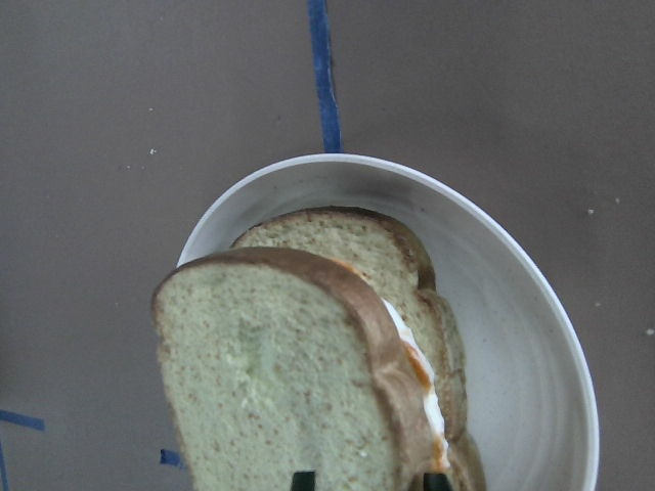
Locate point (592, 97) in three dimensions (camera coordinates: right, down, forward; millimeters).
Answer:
(91, -51, 164)

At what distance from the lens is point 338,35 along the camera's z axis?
0.210 meters

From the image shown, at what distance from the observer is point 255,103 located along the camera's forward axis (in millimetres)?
239

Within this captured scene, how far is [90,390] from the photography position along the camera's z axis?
352 millimetres

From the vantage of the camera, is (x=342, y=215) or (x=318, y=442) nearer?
(x=318, y=442)

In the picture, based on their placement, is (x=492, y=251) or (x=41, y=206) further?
(x=41, y=206)

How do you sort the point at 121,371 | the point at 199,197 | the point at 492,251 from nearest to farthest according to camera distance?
the point at 492,251, the point at 199,197, the point at 121,371

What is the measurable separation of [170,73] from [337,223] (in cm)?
14.8

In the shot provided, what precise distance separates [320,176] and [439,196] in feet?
0.162

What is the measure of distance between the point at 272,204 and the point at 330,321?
83mm

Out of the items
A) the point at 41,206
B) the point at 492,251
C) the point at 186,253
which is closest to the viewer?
the point at 492,251

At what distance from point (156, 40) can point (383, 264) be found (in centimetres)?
19.2

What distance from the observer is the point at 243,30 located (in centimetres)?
23.7

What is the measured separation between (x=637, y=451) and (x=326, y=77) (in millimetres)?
194

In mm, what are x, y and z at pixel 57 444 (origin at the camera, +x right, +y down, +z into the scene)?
(-224, 166, 389)

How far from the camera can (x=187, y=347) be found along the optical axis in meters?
0.188

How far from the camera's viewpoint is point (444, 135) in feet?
0.628

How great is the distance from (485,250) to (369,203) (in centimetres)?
5.0

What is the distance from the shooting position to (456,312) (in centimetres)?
19.4

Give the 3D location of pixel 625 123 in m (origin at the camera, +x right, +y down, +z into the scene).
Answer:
(0.100, -0.041, 0.160)

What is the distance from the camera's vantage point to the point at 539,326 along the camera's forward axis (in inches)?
6.96

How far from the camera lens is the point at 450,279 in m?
0.192
